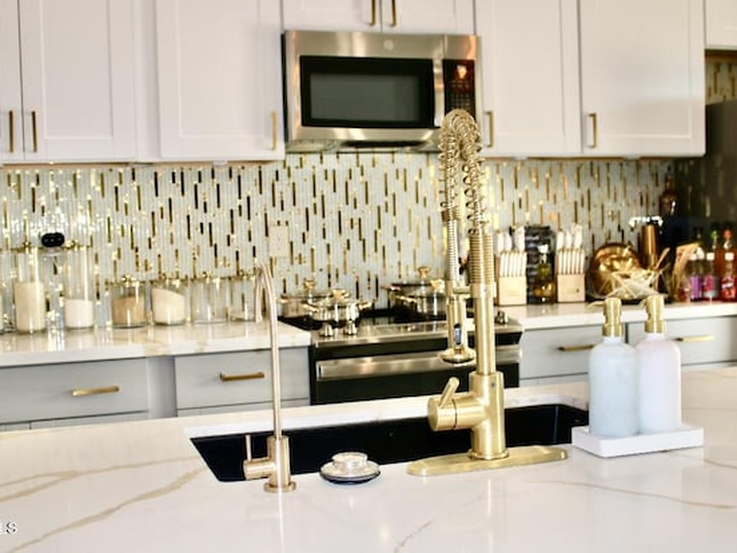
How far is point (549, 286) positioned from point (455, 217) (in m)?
2.45

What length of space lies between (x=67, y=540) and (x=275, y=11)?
2.48 metres

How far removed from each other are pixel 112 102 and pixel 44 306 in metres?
0.79

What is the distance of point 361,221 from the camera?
3649 mm

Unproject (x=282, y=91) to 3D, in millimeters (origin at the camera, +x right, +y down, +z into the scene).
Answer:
(-306, -656, 3170)

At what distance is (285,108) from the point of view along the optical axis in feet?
10.4

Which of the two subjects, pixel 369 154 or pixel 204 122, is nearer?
pixel 204 122

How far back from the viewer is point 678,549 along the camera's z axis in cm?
95

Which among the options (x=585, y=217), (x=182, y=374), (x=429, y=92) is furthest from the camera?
(x=585, y=217)

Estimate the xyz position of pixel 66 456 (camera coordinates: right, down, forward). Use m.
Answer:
(-0.48, 0.29, 1.42)

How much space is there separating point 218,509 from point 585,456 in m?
0.56

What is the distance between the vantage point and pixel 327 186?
360cm

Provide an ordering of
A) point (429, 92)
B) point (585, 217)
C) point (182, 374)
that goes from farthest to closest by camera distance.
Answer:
1. point (585, 217)
2. point (429, 92)
3. point (182, 374)

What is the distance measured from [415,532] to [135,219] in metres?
2.59

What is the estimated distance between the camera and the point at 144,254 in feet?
11.1

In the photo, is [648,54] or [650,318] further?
[648,54]

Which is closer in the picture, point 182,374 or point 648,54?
point 182,374

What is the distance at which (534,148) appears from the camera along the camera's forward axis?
11.4ft

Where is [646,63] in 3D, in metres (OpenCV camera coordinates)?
(1.12, -0.85, 3.61)

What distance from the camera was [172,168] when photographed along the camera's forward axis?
340 centimetres

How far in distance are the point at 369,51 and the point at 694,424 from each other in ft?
6.82

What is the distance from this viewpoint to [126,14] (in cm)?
303

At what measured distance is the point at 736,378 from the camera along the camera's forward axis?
6.37 feet
